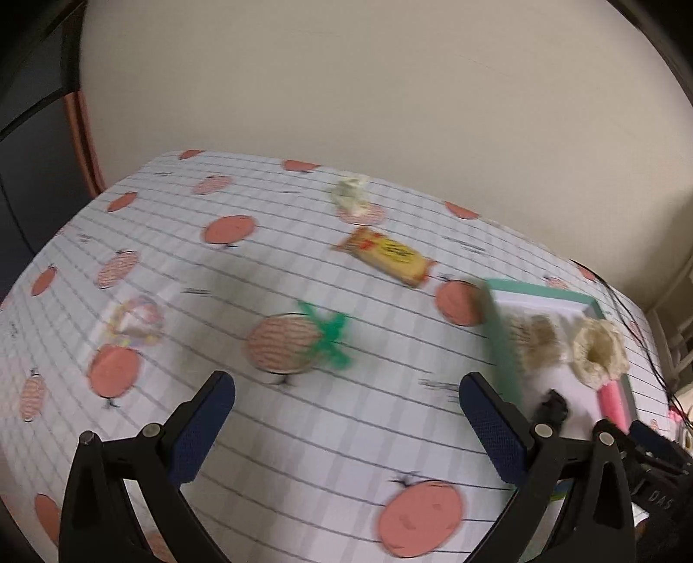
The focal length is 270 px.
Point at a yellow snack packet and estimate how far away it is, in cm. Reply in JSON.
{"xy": [386, 257], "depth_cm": 26.8}
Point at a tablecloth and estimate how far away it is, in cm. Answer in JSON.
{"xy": [182, 277], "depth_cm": 25.1}
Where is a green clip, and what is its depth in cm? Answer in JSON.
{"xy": [331, 340], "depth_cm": 22.5}
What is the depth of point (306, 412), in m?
0.18
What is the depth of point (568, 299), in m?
0.27
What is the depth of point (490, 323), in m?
0.24
